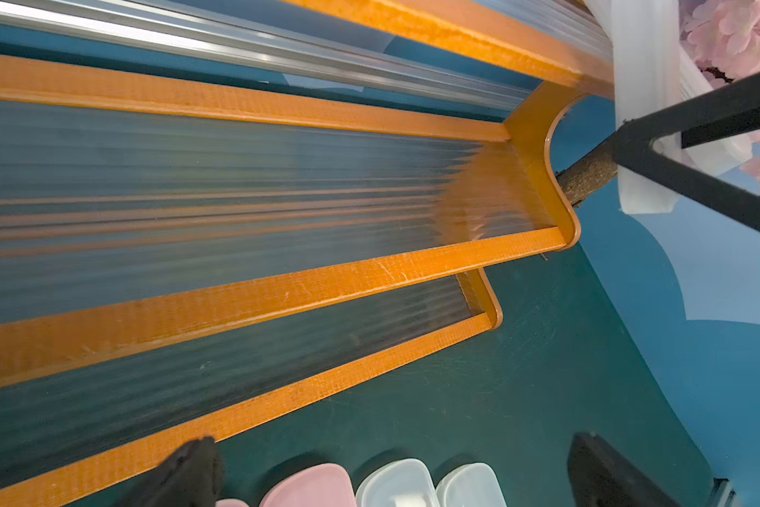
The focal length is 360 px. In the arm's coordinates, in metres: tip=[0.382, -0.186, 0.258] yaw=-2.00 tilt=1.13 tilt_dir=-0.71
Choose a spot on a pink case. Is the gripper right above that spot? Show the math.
Pink case: at (309, 505)
Spot straight below the gripper: (285, 462)
Error right in the picture ≈ 0.061 m
Error up in the picture ≈ -0.018 m
Picture right, in the arm's axes = (cos(yaw), sin(yaw)) = (cos(-2.00), sin(-2.00)) = (-0.416, -0.909)
Picture up, in the arm's axes = (-sin(yaw), cos(yaw)) = (0.909, -0.416)
Move = error right × picture right + error up × picture up = 0.061 × (-0.416, -0.909) + (-0.018) × (0.909, -0.416) = (-0.042, -0.048) m
New position = tip + move = (0.382, -0.186) + (-0.042, -0.048) = (0.340, -0.234) m
Distance to move = √((-0.042)² + (-0.048)²) = 0.064 m
Lined up (within 0.02 m)? 0.064 ≥ 0.02, so no
